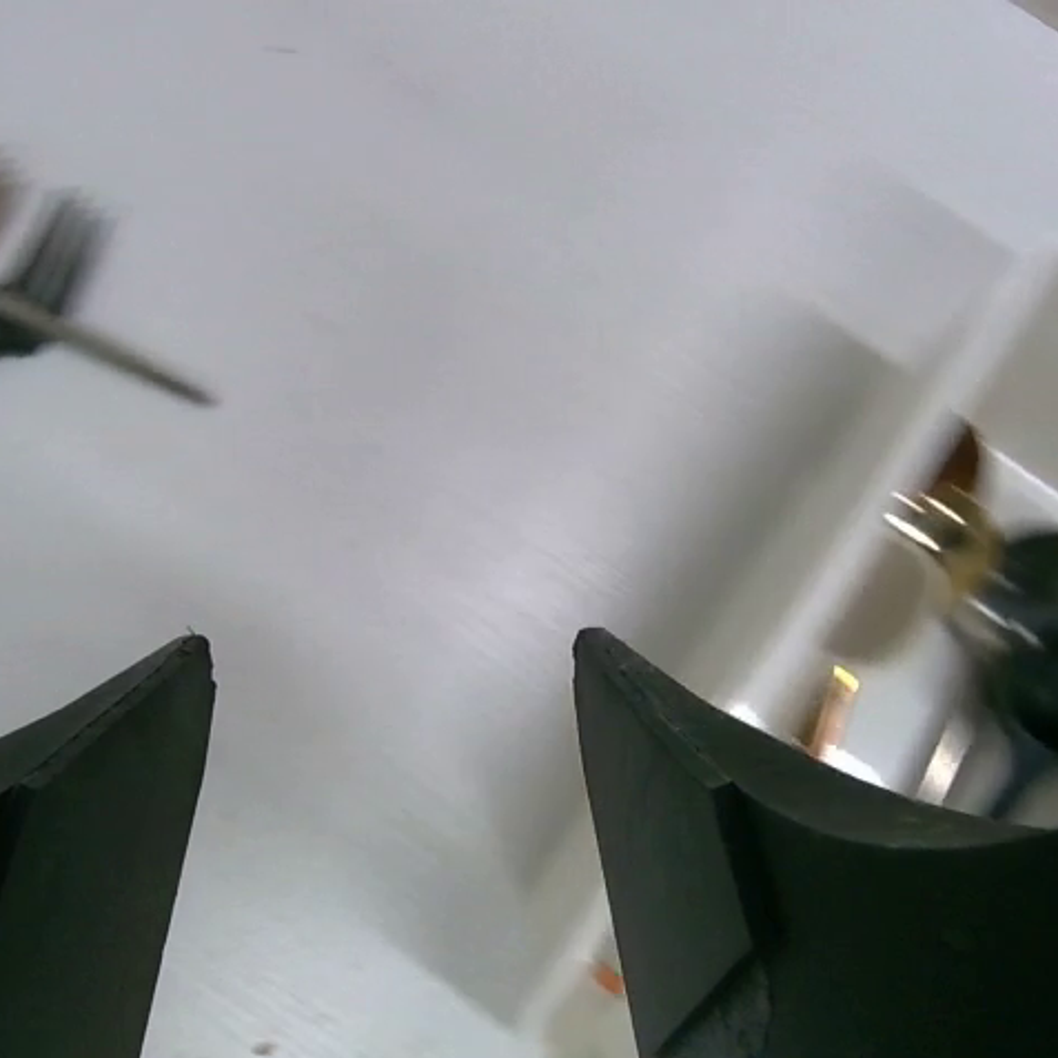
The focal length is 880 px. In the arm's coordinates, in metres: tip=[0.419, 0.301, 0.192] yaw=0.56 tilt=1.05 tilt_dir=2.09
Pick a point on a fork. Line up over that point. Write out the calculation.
Fork: pixel (56, 265)
Where the gripper would land: (383, 672)
Gap right in the image ≈ -0.118 m
Gap up in the image ≈ 0.147 m
Image right, in the arm's axes = (cos(yaw), sin(yaw)) = (cos(0.56), sin(0.56)) = (0.847, 0.531)
Image up, in the arm's axes = (-sin(yaw), cos(yaw)) = (-0.531, 0.847)
Move = gap right × image right + gap up × image up = -0.118 × (0.847, 0.531) + 0.147 × (-0.531, 0.847) = (-0.178, 0.062) m
Target = tip + move = (0.419, 0.301) + (-0.178, 0.062) = (0.241, 0.363) m
Distance to move = √((-0.178)² + 0.062²) = 0.188 m
Lined up before moving (within 0.02 m)? 0.188 ≥ 0.02, so no
